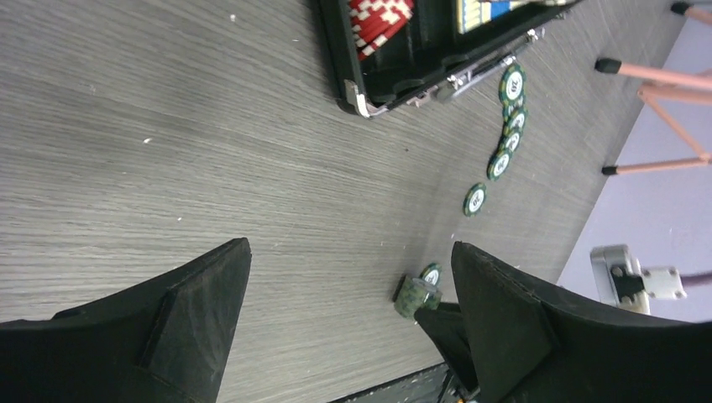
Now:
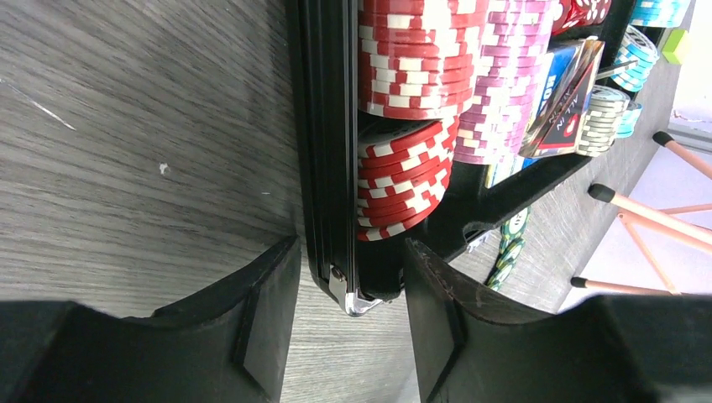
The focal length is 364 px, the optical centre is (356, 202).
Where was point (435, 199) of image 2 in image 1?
[402, 14]
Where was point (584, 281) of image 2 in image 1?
[615, 169]
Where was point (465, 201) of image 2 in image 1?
[444, 47]
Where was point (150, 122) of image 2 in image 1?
out of view
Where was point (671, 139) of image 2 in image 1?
[689, 6]
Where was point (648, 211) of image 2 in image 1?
[661, 76]
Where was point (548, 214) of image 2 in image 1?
[551, 88]
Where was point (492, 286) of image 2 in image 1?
[503, 155]
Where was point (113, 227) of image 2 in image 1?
[212, 56]
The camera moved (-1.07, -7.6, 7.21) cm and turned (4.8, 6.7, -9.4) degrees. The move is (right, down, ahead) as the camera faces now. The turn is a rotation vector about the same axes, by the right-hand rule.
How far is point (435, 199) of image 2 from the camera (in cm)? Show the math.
Match in image 1: (402, 14)
Lens distortion: small
With the camera's turn undone = (402, 14) rotated by (-4.8, -6.7, 9.4) degrees = (385, 59)
Disparity in y = 59 − 199 = -140 px
Pixels from centre = 59 − 202 = -143 px
Depth = (focal length × move down − pixels from centre × move ahead) / disparity = (364 × (-7.6) − (-143) × 7.21) / (-140) = (-2766.4 − (-1031.03)) / (-140) = -1735.37 / (-140) = 12.4 cm
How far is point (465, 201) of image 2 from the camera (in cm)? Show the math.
Match in image 1: (444, 47)
Lens distortion: small
With the camera's turn undone = (444, 47) rotated by (-4.8, -6.7, 9.4) degrees = (419, 97)
Disparity in y = 97 − 201 = -104 px
Pixels from centre = 97 − 202 = -105 px
Depth = (focal length × move down − pixels from centre × move ahead) / disparity = (364 × (-7.6) − (-105) × 7.21) / (-104) = (-2766.4 − (-757.05)) / (-104) = -2009.35 / (-104) = 19.3 cm
